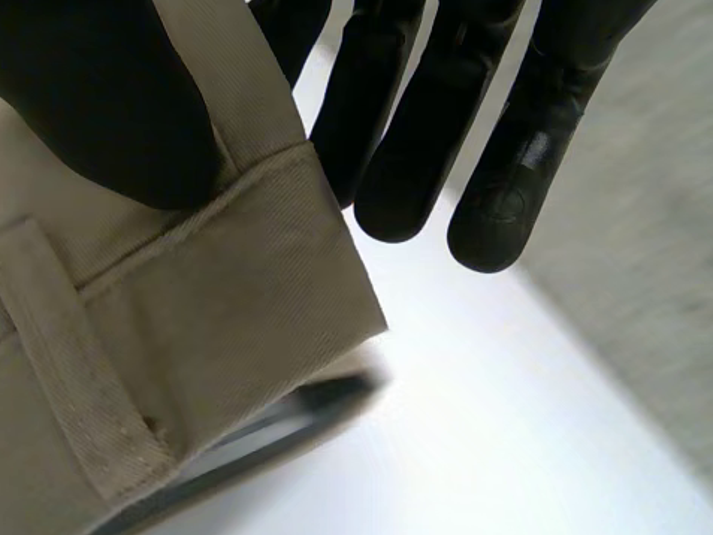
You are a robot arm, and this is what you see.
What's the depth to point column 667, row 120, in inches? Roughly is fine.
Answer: Close to 22 in.
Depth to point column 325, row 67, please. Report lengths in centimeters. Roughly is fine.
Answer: Point column 325, row 67 sits about 66 cm away.
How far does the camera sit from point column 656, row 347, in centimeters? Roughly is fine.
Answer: 60 cm or so.
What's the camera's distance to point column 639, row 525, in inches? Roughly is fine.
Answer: Approximately 18 in.
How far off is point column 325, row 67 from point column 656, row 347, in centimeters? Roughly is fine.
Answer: About 45 cm, straight-line.
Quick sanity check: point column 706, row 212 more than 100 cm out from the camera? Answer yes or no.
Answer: No
